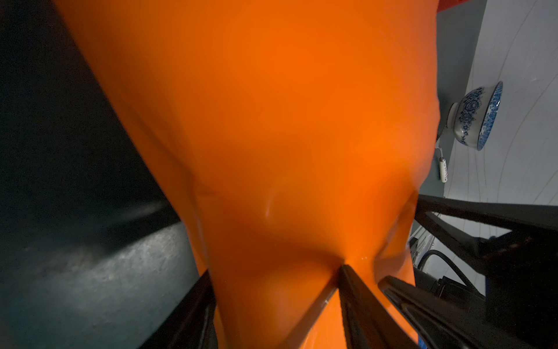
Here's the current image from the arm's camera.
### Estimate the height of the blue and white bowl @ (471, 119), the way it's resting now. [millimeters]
57

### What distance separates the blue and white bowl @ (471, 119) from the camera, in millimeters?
346

